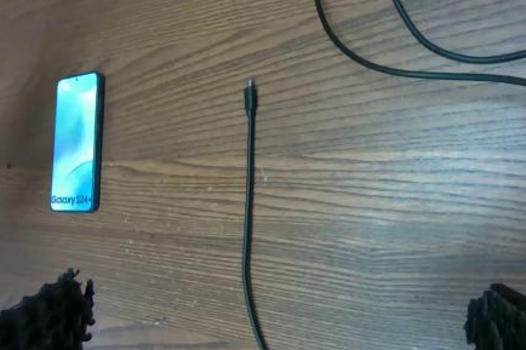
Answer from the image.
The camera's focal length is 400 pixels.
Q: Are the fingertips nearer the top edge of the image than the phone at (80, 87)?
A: No.
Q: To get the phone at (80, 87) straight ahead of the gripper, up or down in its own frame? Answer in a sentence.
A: To aim directly at the phone at (80, 87), the end effector must shift, in its own frame, down.
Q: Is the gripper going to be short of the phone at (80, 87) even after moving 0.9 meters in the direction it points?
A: No.
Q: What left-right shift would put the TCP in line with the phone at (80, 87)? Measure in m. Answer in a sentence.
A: The side-to-side move that centers the gripper on the phone at (80, 87) is 0.245 meters to the left.
